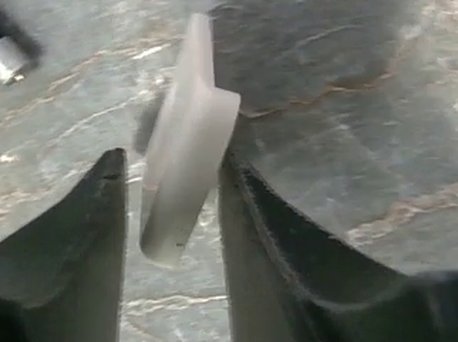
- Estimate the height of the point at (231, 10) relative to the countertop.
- about 0.0 centimeters
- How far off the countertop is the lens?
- about 14.2 centimeters
